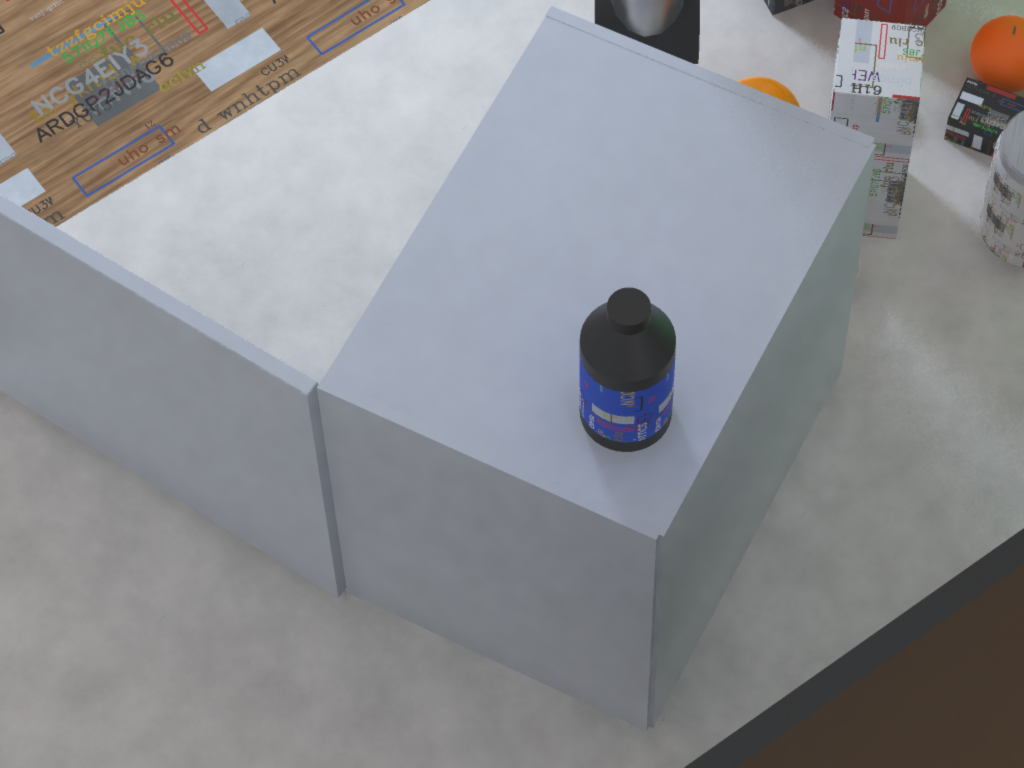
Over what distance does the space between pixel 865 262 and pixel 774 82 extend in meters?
0.175

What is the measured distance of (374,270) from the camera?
2746mm

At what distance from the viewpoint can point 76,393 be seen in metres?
2.582

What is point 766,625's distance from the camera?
8.457ft

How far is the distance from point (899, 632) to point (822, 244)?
376 mm

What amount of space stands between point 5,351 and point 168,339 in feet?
0.947

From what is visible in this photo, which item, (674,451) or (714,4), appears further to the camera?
(714,4)

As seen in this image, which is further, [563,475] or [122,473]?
[122,473]

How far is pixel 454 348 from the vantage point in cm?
230.6

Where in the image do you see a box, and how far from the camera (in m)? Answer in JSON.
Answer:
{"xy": [880, 106], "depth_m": 2.577}

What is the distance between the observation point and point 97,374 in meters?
2.517

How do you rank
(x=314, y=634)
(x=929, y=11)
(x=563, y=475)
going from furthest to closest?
1. (x=929, y=11)
2. (x=314, y=634)
3. (x=563, y=475)

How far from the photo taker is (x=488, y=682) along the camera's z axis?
255.8 cm

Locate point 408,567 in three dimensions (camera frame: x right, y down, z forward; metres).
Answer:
(-0.081, 0.144, 2.490)

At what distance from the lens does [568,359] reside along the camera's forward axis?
2.300 metres

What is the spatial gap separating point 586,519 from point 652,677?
0.790 ft

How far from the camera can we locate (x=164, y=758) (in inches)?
99.65

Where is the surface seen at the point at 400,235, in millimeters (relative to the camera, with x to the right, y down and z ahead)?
(-97, -129, 2763)
